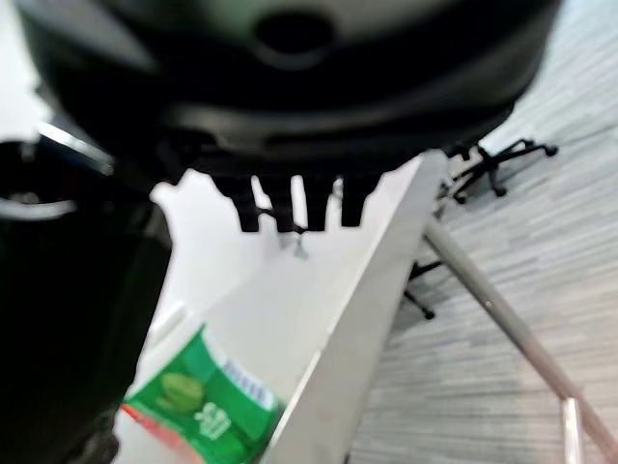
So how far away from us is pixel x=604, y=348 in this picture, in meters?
The depth is 0.806 meters.
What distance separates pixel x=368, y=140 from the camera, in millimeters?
The depth is 61 millimeters.
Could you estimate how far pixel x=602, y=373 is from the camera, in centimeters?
The depth is 77.1 centimeters.
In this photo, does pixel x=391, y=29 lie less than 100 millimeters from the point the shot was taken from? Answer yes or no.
yes
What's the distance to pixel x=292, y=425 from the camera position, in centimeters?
The depth is 13.5 centimeters.
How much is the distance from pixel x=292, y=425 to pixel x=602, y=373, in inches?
About 41.7 inches apart.
